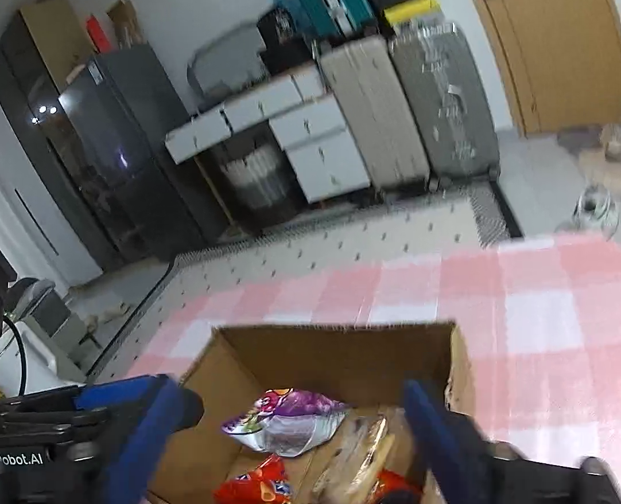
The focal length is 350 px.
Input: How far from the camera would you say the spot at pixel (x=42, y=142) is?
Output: Depth: 2359mm.
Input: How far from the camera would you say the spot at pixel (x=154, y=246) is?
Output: Depth: 2676mm.
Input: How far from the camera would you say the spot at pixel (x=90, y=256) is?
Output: Depth: 3024mm.
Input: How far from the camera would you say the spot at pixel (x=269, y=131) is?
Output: Depth: 2049mm.
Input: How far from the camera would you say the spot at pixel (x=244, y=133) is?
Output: Depth: 2090mm.
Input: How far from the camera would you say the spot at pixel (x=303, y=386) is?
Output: Depth: 308mm.
